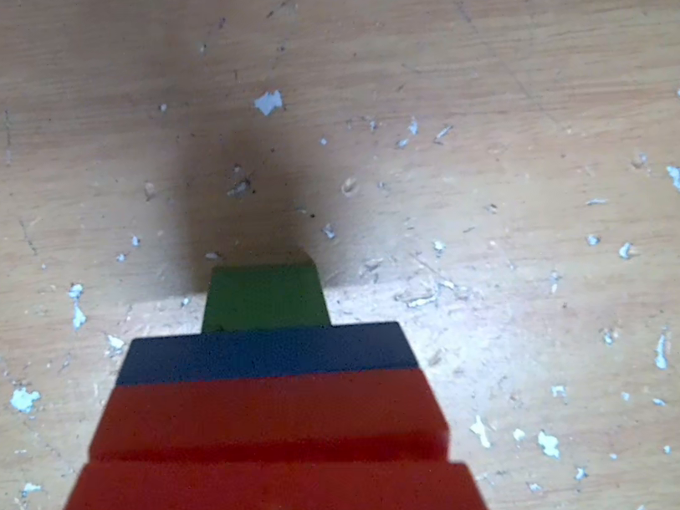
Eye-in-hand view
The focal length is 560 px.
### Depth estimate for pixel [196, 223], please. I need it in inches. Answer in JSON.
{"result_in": 6.2}

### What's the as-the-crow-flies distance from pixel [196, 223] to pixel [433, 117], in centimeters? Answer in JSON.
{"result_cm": 7.2}

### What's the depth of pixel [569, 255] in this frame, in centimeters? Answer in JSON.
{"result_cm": 18.1}

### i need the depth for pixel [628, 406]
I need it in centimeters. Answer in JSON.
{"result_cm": 20.5}

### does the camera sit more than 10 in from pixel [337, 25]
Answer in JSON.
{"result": false}

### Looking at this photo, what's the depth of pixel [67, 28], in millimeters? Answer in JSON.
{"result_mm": 133}

